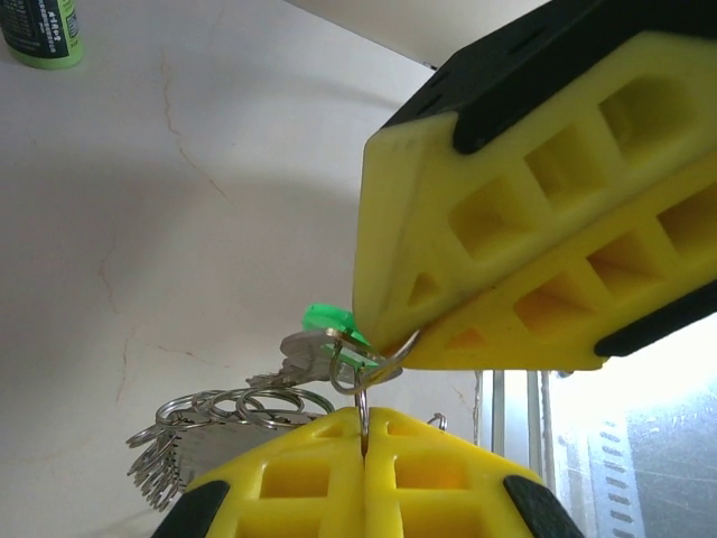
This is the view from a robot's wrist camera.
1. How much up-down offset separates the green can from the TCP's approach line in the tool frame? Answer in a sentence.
In the gripper frame, the vertical correction needed to align with the green can is 8.8 centimeters up.
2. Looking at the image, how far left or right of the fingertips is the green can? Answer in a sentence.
Laterally, the green can lies away from the gripper tips by 23.6 centimeters left.
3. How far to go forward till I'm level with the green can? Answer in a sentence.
The axial distance from the jaws to the green can is 29.1 centimeters.
